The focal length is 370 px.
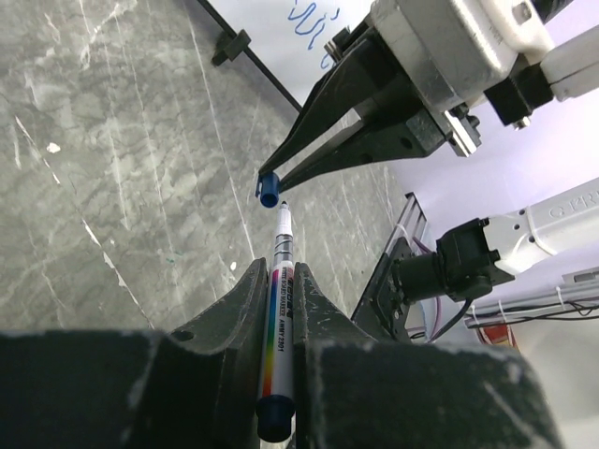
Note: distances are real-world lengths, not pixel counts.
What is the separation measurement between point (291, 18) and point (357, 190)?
250mm

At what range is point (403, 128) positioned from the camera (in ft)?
0.548

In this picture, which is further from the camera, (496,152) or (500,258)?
(496,152)

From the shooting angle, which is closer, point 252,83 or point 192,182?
point 192,182

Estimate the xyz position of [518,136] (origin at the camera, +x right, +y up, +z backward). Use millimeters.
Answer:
(394, 163, -650)

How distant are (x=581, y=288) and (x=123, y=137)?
0.818 meters

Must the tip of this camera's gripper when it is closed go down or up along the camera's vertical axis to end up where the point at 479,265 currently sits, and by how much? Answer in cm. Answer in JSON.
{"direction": "down", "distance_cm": 2.8}

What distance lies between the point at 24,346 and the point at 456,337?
0.771 metres

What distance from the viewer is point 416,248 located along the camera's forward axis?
26.12 inches

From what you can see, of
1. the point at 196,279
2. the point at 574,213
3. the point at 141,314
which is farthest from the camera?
the point at 574,213

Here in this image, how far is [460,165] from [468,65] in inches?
26.31

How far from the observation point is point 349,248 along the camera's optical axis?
0.460 meters

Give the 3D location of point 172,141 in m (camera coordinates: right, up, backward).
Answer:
(-0.096, 0.065, -0.278)

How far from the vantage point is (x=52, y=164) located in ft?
0.660

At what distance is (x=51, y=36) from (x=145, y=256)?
148 mm

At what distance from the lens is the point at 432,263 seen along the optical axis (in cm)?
49.2

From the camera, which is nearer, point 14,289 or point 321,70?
point 14,289

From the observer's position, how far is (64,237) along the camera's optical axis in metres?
0.194

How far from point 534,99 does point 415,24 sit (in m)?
0.042

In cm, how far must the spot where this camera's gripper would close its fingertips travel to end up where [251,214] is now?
18.2

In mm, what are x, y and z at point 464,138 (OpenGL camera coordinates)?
(79, 42, -172)

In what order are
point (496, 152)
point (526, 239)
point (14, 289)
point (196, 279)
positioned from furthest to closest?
1. point (496, 152)
2. point (526, 239)
3. point (196, 279)
4. point (14, 289)

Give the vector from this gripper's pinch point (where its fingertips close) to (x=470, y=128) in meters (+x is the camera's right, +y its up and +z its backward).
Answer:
(0.088, 0.064, -0.024)

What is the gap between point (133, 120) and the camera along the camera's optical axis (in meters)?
0.255

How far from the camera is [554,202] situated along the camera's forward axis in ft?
1.286

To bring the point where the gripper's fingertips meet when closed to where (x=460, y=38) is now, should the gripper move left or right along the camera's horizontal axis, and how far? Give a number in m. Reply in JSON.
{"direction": "right", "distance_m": 0.050}

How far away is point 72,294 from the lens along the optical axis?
0.189m
